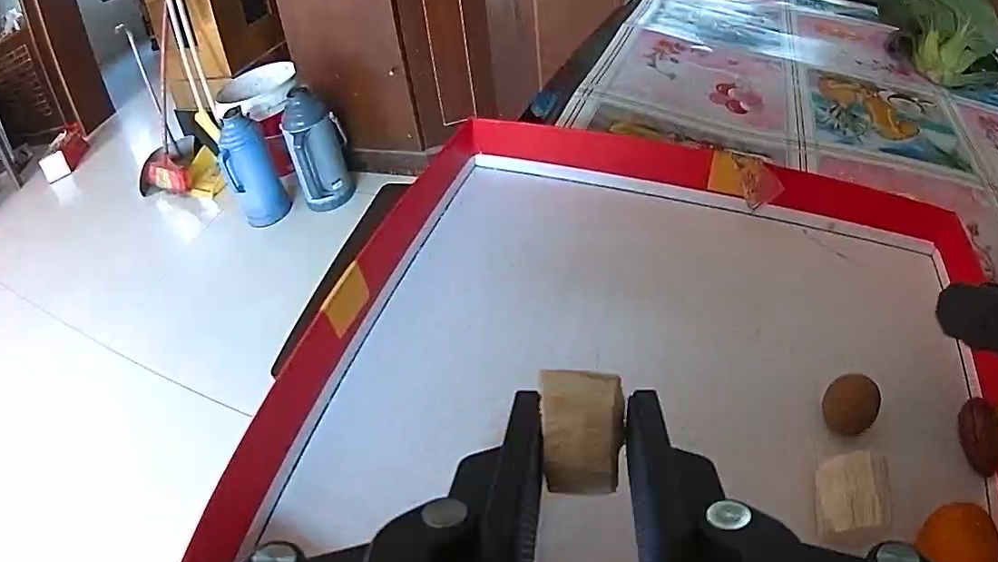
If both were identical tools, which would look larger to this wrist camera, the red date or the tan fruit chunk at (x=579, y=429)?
The tan fruit chunk.
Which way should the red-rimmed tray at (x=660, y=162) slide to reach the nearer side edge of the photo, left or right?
Right.
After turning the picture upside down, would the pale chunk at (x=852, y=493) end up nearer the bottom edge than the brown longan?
No.
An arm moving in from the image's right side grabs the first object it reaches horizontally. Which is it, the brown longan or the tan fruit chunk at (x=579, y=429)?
The brown longan.
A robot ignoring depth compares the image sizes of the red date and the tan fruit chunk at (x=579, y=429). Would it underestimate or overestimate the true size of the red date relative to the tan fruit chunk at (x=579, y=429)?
Underestimate.
